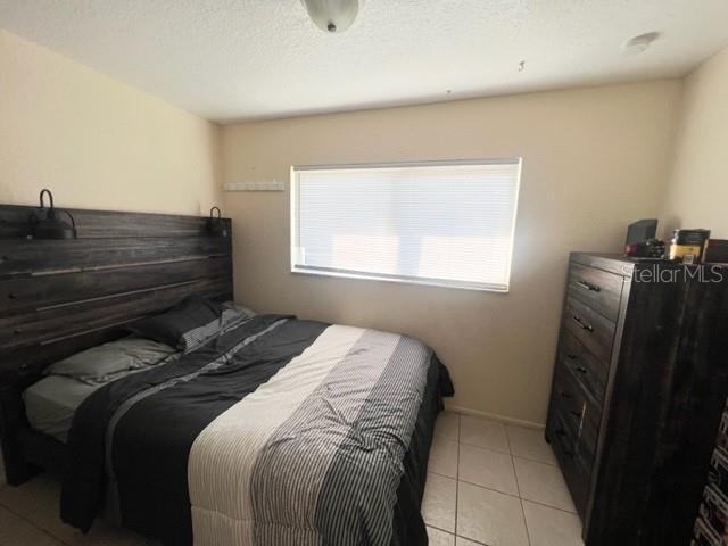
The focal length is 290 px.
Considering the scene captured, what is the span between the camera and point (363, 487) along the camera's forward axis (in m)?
0.99

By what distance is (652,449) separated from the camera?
1.19 m

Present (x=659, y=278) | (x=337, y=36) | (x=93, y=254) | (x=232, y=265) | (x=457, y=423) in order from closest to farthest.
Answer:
(x=659, y=278)
(x=337, y=36)
(x=93, y=254)
(x=457, y=423)
(x=232, y=265)

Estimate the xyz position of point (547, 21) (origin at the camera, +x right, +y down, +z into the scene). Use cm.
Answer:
(80, -110, 125)

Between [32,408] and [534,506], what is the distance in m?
2.66

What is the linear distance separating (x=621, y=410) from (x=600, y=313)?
42cm

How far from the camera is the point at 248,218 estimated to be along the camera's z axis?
2.73 metres

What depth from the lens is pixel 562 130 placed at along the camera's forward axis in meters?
1.86

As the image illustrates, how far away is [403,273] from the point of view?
7.82ft

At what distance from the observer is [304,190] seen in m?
2.58

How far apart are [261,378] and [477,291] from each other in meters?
1.59

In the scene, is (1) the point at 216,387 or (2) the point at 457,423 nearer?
(1) the point at 216,387

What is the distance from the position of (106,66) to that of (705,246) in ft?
10.6

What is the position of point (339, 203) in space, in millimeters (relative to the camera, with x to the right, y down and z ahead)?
(-212, -607, 2482)

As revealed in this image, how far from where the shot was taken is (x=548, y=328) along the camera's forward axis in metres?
2.02

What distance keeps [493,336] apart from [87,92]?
3.11 metres

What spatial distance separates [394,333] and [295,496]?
1466 mm

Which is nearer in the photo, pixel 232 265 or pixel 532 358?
pixel 532 358

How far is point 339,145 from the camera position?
92.4 inches

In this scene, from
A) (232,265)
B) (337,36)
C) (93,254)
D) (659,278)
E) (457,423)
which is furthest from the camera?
(232,265)

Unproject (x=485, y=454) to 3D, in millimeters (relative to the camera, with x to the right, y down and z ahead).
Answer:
(796, 1191, 1878)

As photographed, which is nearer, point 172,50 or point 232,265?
point 172,50

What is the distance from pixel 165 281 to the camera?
2.21 m
